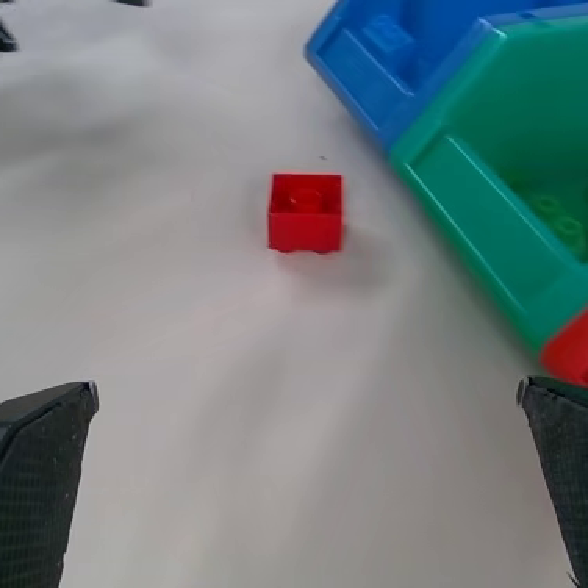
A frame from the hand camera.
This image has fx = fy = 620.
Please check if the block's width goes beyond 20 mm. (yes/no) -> yes
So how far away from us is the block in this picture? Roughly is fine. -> about 264 mm
